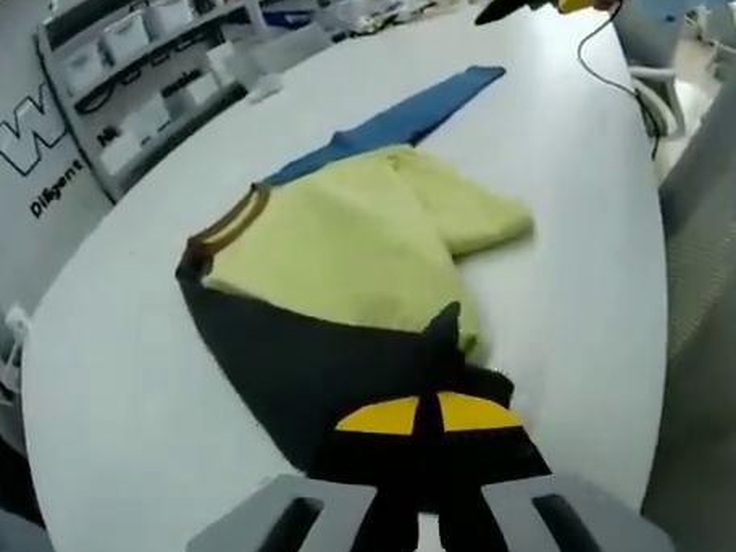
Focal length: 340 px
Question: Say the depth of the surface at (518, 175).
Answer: 28.7 cm.

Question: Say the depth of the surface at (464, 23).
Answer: 91.4 cm.

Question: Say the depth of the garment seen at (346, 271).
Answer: 27.7 cm.

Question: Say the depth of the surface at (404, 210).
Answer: 27.2 cm.

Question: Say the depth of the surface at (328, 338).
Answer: 21.0 cm.

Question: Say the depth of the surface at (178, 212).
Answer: 52.4 cm.

